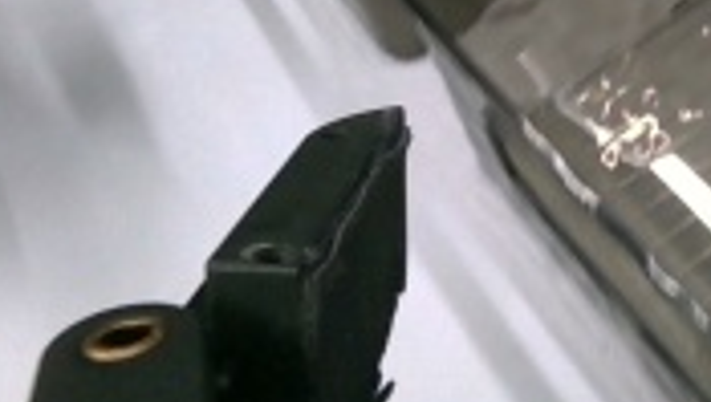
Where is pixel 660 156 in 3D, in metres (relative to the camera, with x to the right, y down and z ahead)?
(0.085, -0.012, 0.238)

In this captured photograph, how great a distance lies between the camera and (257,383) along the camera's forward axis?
7.4 centimetres

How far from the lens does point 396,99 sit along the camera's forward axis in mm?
281

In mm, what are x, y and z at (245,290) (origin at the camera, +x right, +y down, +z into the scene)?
(-8, 7, 72)

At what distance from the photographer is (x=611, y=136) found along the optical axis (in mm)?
247

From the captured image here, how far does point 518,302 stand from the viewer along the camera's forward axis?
9.10 inches

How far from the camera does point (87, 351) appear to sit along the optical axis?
0.233 feet

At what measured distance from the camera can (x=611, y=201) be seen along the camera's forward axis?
9.32 inches

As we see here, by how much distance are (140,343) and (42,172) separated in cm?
26.2

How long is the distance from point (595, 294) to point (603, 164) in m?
0.040

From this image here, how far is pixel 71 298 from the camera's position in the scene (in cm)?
28.6

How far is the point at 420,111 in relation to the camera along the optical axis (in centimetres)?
27.5

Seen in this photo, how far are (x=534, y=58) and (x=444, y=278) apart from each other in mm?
67

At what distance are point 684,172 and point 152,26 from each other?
20.2 centimetres

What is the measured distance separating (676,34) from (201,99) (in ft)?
0.518

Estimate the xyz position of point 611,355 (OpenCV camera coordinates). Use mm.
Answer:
(63, 38, 214)

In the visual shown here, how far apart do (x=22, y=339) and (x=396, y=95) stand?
0.128 meters

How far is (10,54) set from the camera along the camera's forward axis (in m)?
0.357
